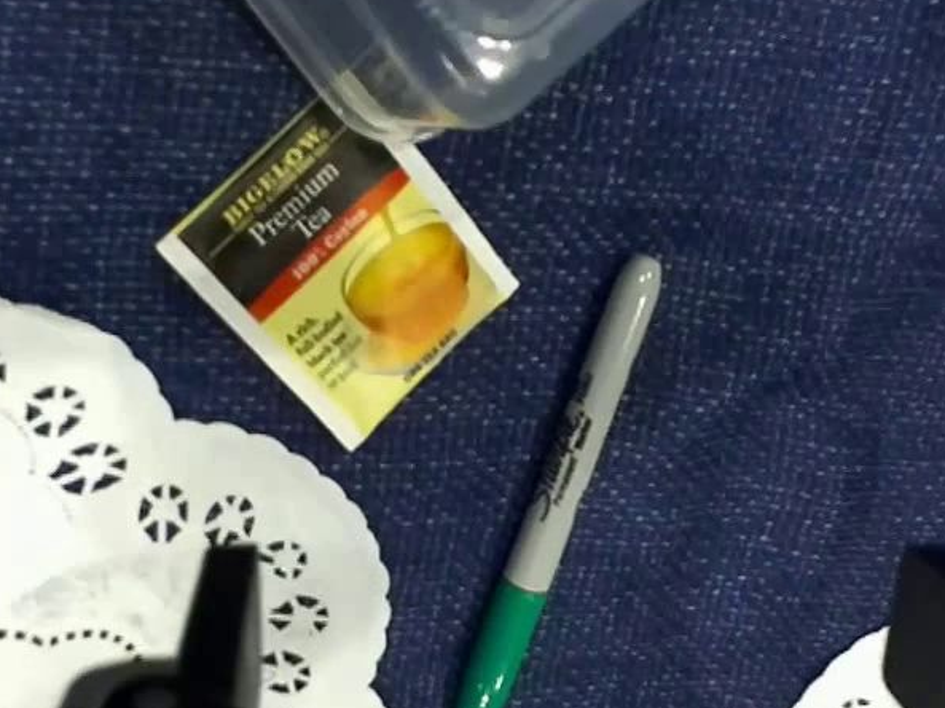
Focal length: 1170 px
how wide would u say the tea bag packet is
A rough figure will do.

6 centimeters.

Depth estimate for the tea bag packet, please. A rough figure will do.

26 centimeters.

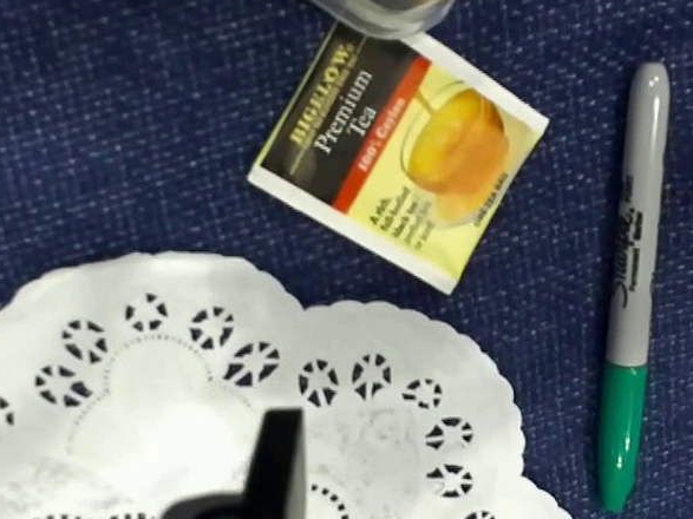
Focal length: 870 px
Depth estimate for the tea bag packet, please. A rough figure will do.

23 centimeters.

